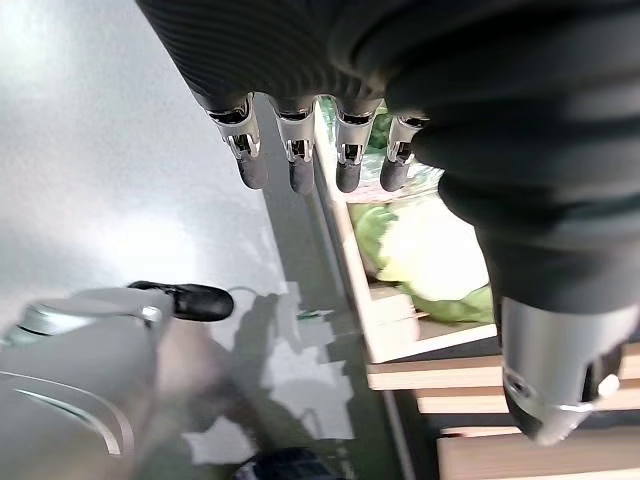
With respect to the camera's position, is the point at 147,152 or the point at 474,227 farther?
the point at 147,152

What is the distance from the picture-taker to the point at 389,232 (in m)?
0.246

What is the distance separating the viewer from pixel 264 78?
0.083 m

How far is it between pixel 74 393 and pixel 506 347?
0.763 feet

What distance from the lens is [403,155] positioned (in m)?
0.154

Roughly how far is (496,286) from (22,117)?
861 mm

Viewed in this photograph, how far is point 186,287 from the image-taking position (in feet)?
1.907

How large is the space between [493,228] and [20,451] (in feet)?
0.701

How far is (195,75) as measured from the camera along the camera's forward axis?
0.279ft

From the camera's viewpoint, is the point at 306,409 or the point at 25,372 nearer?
the point at 25,372

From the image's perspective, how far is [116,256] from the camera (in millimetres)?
618

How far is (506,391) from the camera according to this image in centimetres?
8.1

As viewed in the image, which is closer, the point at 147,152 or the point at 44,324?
the point at 44,324

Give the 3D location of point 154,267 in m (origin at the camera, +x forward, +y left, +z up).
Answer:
(0.635, 0.348, -0.015)

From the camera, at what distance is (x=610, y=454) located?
26.5cm

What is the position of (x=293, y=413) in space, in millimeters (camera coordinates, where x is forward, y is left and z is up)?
(690, 75, -335)

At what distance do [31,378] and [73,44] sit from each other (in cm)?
76.1
